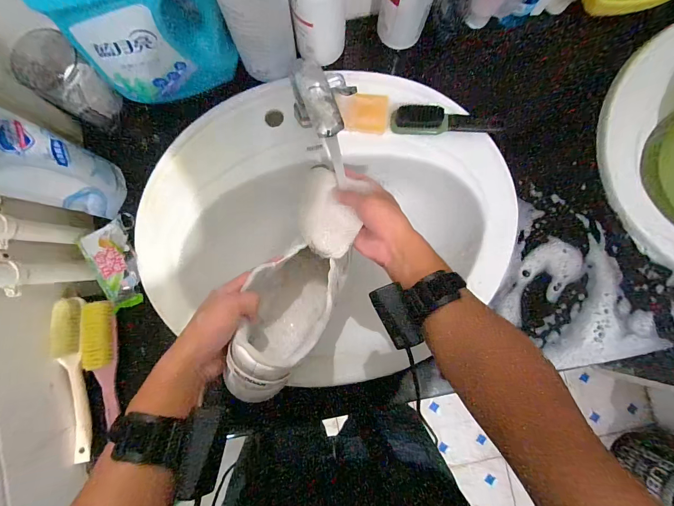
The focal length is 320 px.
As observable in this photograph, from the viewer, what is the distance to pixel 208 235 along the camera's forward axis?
0.486m

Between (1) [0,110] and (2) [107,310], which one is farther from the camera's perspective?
(2) [107,310]

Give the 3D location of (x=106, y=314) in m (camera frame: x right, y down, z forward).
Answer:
(-0.321, 0.085, 0.450)

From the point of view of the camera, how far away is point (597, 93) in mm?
495

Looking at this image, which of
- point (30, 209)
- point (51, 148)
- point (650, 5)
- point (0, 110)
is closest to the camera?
point (0, 110)

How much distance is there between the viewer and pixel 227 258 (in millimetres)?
500

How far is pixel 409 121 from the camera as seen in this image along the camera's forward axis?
47.1cm

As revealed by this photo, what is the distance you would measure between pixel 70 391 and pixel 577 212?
0.771 meters

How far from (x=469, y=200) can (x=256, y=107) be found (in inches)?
13.61

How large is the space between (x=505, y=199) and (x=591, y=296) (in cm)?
19.9

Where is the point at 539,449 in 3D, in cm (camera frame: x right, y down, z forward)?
(17.4, 16.9, 27.9)

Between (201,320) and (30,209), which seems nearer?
(201,320)

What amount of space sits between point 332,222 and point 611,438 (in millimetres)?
1506

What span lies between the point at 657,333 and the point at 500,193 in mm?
315

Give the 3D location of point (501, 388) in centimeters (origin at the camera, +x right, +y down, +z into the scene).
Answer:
(15.7, 13.0, 30.9)

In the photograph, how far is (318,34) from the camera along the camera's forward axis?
0.427 meters

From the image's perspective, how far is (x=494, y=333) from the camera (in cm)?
32.9

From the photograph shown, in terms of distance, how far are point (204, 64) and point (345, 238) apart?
1.009 ft

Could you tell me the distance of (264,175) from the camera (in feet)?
1.631

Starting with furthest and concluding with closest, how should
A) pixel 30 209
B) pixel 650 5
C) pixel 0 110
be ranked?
pixel 650 5 → pixel 30 209 → pixel 0 110

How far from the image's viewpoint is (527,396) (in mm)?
294

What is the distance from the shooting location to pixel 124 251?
455 millimetres
